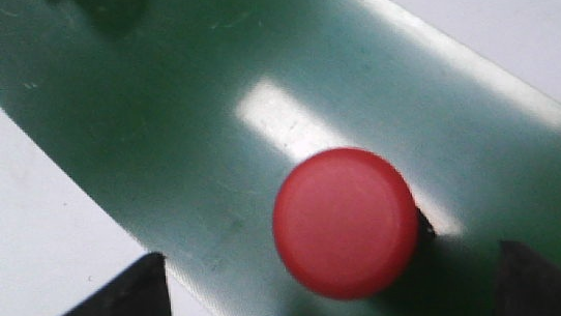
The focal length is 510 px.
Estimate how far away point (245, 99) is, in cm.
21.3
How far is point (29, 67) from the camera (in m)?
0.238
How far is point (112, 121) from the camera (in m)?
0.223
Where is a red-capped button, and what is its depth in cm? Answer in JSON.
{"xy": [346, 219], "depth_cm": 11.7}
